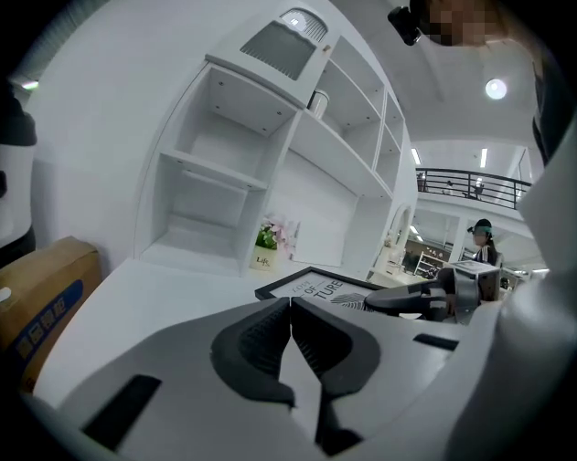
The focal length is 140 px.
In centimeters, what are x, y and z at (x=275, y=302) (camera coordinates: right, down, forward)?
(-0.9, 5.3, 9.5)

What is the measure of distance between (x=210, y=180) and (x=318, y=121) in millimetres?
406

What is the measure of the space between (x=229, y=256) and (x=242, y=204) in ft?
0.690

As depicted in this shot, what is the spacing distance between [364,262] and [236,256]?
0.695 metres

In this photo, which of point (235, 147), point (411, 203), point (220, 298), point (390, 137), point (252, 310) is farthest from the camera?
point (411, 203)

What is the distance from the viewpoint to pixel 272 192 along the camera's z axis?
0.576 metres

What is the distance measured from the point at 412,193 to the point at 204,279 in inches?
90.88

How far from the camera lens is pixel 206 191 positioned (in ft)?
1.463

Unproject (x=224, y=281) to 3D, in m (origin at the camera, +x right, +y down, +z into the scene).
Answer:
(-0.149, 0.119, 0.294)

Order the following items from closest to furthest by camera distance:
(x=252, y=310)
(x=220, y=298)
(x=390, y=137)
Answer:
(x=252, y=310) < (x=220, y=298) < (x=390, y=137)

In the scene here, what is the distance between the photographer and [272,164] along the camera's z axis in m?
0.338

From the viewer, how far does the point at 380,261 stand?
1149 mm

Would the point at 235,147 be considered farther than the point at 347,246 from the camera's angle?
No

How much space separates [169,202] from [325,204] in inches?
27.36

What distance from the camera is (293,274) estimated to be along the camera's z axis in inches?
10.79

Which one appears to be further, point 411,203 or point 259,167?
point 411,203

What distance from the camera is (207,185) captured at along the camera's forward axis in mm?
443

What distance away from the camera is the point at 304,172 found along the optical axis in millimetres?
629

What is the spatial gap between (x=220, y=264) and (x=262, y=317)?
336 millimetres

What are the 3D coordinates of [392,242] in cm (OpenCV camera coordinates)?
(97.0, 10.9, 110.6)

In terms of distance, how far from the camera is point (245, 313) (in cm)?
7.6

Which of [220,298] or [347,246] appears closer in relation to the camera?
[220,298]

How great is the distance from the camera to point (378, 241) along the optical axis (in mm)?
695
